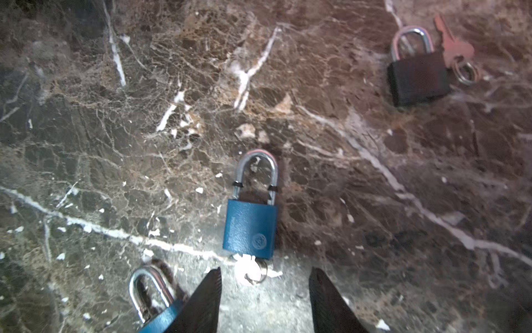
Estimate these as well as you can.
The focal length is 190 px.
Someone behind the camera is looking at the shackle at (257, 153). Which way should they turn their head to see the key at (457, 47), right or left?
right
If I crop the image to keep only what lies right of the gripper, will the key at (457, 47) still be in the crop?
yes
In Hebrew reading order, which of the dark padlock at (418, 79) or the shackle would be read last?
the shackle
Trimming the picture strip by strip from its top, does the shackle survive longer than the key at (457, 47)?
yes
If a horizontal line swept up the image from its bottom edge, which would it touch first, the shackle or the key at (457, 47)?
the shackle
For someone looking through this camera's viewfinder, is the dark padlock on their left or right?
right
